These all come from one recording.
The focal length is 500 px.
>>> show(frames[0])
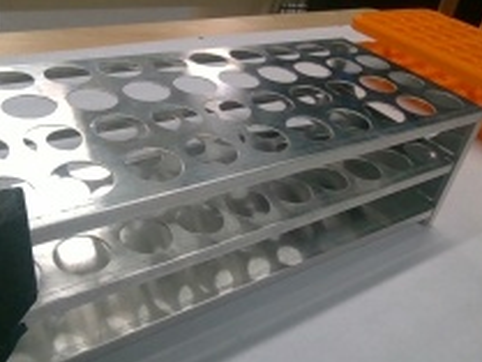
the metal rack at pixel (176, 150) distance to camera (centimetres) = 17.1
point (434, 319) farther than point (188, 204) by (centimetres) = 7.2
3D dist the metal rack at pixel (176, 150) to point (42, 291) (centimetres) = 6.2
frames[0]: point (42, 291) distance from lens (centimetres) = 13.9
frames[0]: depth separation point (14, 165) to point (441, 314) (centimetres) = 8.4
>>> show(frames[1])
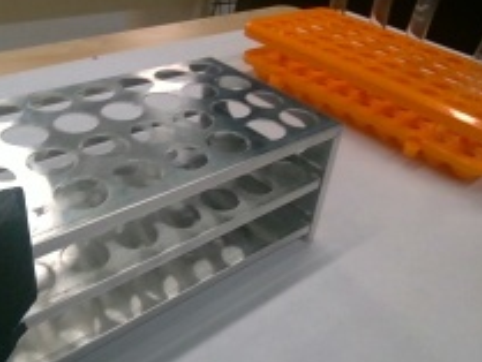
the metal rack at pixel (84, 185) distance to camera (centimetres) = 18.1
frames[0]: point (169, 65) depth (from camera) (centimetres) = 23.0
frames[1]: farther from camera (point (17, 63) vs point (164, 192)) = point (17, 63)
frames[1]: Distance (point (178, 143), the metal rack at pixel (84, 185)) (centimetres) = 4.8
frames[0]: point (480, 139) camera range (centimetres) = 40.3
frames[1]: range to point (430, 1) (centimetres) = 38.4
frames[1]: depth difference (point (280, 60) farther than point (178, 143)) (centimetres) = 24.1
